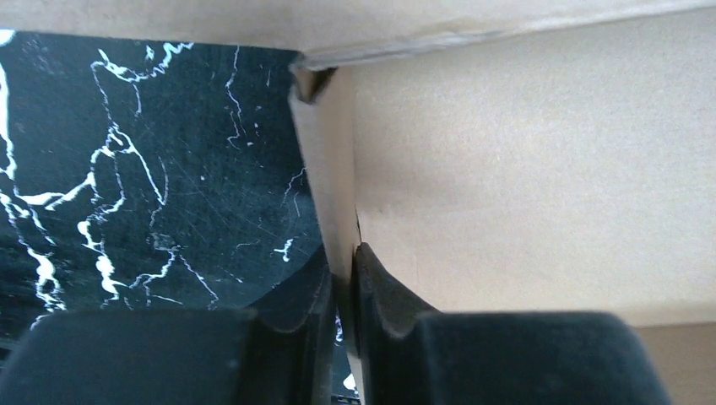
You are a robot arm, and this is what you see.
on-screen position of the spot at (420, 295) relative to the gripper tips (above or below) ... below
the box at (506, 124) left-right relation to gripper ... right
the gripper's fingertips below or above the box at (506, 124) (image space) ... below
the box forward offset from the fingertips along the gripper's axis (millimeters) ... 34
